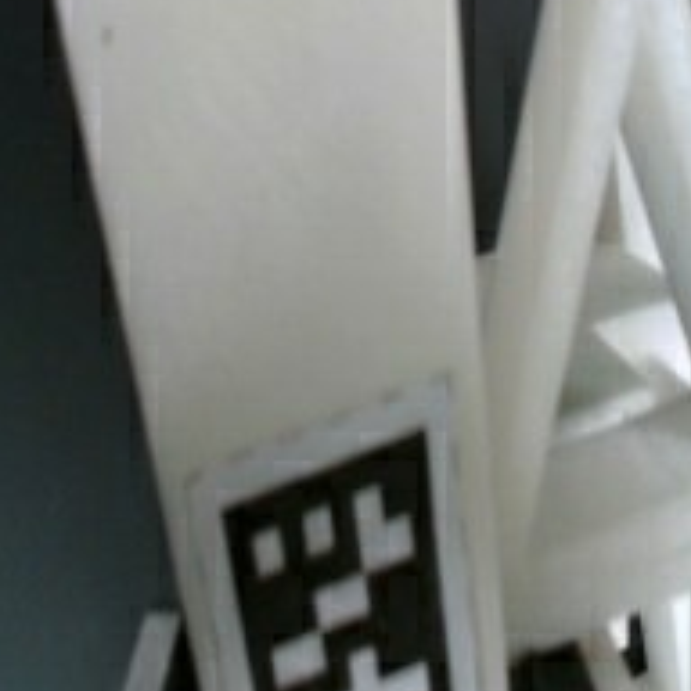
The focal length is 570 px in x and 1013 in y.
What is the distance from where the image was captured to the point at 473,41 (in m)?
0.214

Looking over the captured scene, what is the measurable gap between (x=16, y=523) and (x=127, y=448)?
0.049 meters

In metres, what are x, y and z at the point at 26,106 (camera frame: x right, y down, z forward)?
(-0.116, -0.049, 0.206)

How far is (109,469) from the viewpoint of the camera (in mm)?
230

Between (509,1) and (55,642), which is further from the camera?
(55,642)

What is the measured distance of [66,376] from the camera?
0.223m

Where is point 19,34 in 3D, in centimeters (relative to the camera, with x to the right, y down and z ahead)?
(-11.6, -6.3, 20.2)

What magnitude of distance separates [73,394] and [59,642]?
63 millimetres

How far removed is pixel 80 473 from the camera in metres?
0.229

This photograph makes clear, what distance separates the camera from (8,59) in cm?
20.3

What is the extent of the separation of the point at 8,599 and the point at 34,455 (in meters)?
0.039

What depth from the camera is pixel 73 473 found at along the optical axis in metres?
0.229

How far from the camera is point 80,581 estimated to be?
237 mm

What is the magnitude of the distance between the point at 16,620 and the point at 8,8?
0.138 metres

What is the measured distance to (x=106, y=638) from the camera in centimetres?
24.2

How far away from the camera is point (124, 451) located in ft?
0.753

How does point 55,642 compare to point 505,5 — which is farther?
point 55,642

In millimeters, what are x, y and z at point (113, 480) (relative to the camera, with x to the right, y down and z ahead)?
(-95, 31, 231)

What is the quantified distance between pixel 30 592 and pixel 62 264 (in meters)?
0.081
